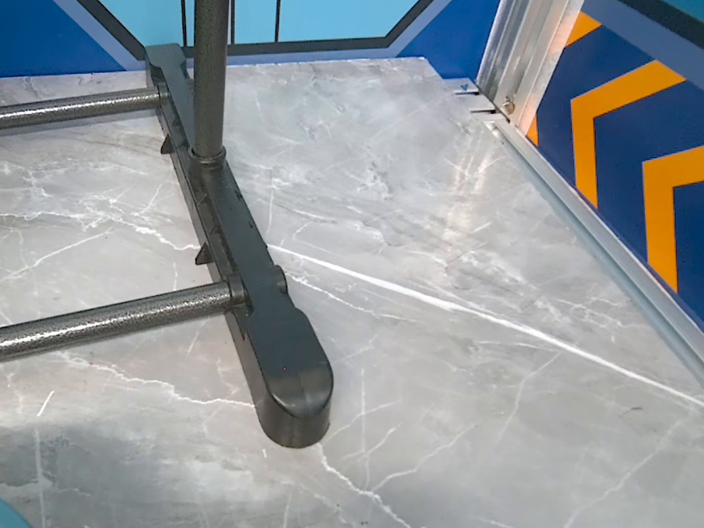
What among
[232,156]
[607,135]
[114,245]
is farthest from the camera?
[607,135]

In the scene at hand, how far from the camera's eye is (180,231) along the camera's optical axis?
279 millimetres

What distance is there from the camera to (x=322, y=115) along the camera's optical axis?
1.293 feet

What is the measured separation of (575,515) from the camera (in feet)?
0.67

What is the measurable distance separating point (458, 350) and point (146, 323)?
0.14 meters

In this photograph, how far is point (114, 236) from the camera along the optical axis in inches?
10.51

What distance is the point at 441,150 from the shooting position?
380mm

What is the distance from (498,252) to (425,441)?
0.13m

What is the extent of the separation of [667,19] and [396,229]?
0.22m

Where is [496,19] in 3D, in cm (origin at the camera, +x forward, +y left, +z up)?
(49.0, -11.0, 18.3)

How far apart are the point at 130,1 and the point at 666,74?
36.0 cm

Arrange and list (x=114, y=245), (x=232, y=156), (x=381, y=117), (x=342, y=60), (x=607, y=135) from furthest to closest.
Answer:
(x=342, y=60), (x=607, y=135), (x=381, y=117), (x=232, y=156), (x=114, y=245)

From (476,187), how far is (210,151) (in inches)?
6.53

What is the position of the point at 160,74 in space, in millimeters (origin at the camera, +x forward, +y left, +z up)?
(363, 136, 125)

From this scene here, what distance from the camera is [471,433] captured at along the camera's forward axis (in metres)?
0.22

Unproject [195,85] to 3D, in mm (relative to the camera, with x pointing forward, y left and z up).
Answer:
(274, 83, 87)

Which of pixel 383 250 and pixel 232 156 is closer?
pixel 383 250

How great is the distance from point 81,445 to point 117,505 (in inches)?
1.14

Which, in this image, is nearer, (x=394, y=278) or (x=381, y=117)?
(x=394, y=278)

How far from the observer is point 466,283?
28.7cm

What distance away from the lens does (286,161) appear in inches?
13.51

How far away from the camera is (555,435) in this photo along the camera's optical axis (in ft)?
0.76

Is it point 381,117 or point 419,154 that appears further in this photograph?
point 381,117
